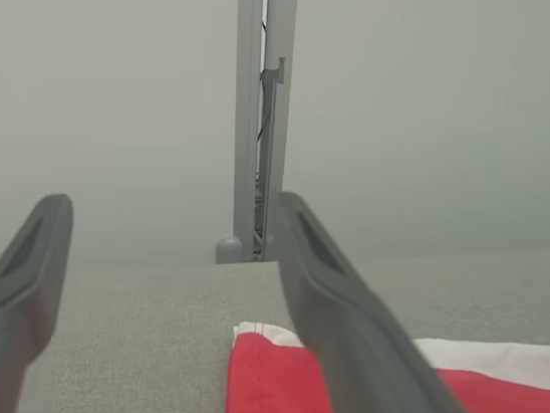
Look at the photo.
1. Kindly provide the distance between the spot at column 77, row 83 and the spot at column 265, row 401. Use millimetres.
About 447 millimeters.
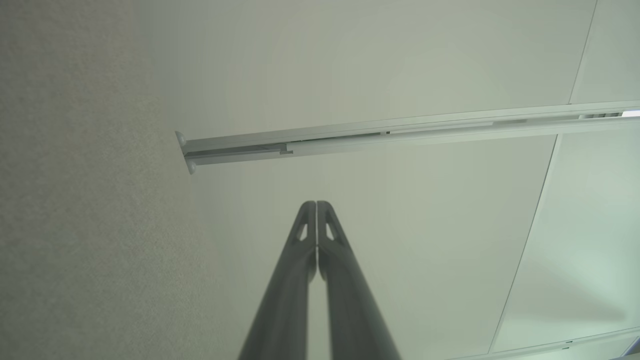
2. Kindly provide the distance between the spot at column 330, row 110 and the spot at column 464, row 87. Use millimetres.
About 316 millimeters.
